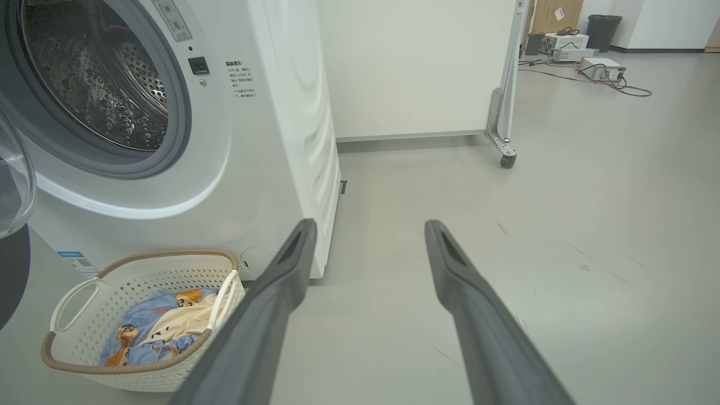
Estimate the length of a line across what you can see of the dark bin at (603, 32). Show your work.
Actual size ≈ 22.9 cm
Opposite edges: (586, 30), (614, 34)
Apparent size = √((614 − 586)² + (34 − 30)²) = 28 px
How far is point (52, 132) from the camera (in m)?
0.42
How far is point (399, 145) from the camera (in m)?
1.08
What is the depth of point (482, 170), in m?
0.89
